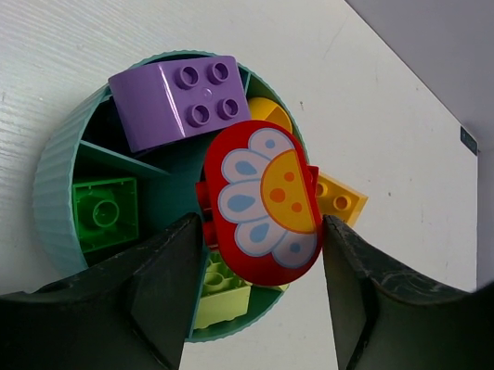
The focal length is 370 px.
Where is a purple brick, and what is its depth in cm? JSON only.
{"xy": [171, 101], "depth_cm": 14.6}
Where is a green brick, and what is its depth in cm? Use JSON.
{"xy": [105, 205], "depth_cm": 17.2}
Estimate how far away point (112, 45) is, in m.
0.251
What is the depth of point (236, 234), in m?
0.129
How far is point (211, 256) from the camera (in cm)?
18.6
